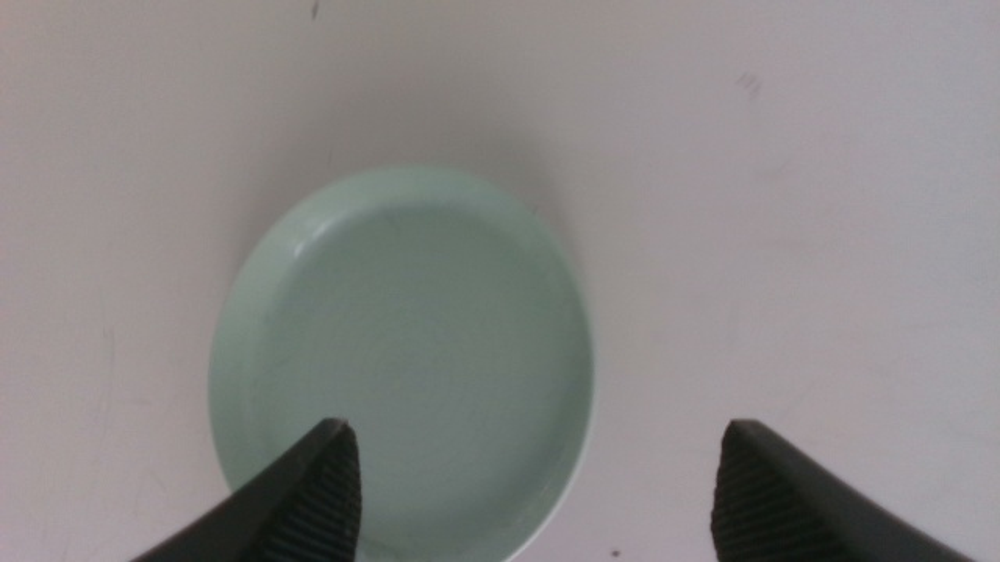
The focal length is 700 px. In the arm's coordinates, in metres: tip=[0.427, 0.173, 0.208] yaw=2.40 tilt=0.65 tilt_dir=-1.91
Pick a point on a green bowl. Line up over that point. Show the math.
Green bowl: at (403, 359)
Going straight down, the gripper lands at: (645, 465)
Error right in the picture ≈ -0.106 m
Error up in the picture ≈ 0.046 m
Picture right, in the arm's axes = (cos(yaw), sin(yaw)) = (cos(2.40), sin(2.40)) = (-0.737, 0.675)
Picture up, in the arm's axes = (-sin(yaw), cos(yaw)) = (-0.675, -0.737)
Move = error right · picture right + error up · picture up = -0.106 · (-0.737, 0.675) + 0.046 · (-0.675, -0.737) = (0.047, -0.105) m
Goal = tip + move = (0.427, 0.173) + (0.047, -0.105) = (0.474, 0.068) m
Distance to move = √(0.047² + (-0.105)²) = 0.115 m
Lined up already (within 0.02 m)? 0.115 ≥ 0.02, so no
